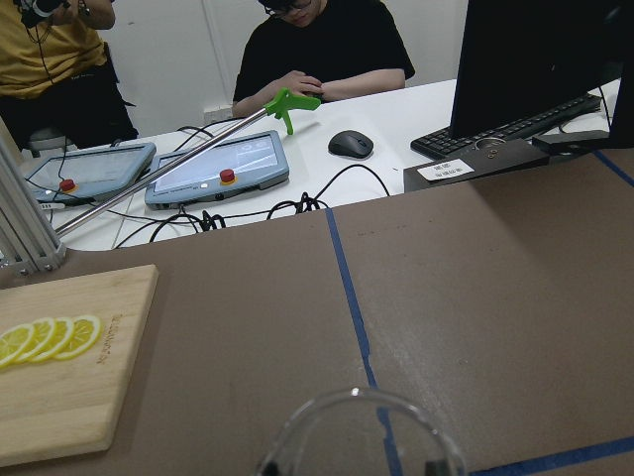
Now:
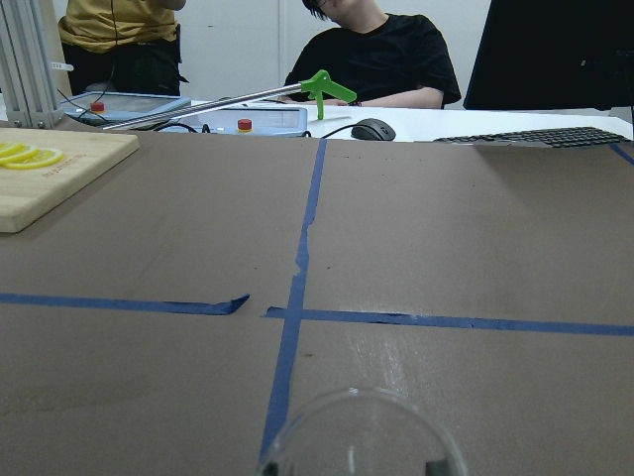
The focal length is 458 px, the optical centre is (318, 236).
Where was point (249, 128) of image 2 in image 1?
[232, 179]
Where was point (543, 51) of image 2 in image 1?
[516, 71]
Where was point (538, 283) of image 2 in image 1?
[590, 385]
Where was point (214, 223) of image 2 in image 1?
[282, 378]
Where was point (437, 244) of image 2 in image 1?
[489, 352]
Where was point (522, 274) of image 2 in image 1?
[574, 376]
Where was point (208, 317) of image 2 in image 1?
out of view
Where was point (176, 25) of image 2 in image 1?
[103, 44]
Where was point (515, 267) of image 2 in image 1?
[565, 368]
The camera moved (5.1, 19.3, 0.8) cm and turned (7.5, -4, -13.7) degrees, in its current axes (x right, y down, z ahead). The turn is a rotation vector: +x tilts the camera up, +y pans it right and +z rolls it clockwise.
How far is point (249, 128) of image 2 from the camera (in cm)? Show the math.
Same point in image 1: (232, 179)
Lens distortion: small
Without the rotation = (232, 179) rotated by (-7.5, 4, 13.7) degrees = (274, 224)
Parallax in y = 224 - 128 = 96 px
Pixels from centre = 224 - 236 = -12 px
Depth = (focal length × move down - pixels from centre × move ahead) / parallax = (458 × 19.3 - (-12) × 0.8) / 96 = (8839.4 - (-9.6)) / 96 = 8849 / 96 = 92.2 cm
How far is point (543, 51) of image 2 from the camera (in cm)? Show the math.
Same point in image 1: (516, 71)
Lens distortion: small
Without the rotation = (516, 71) rotated by (-7.5, 4, 13.7) degrees = (575, 186)
Parallax in y = 186 - 51 = 135 px
Pixels from centre = 186 - 236 = -50 px
Depth = (focal length × move down - pixels from centre × move ahead) / parallax = (458 × 19.3 - (-50) × 0.8) / 135 = (8839.4 - (-40)) / 135 = 8879.4 / 135 = 65.8 cm
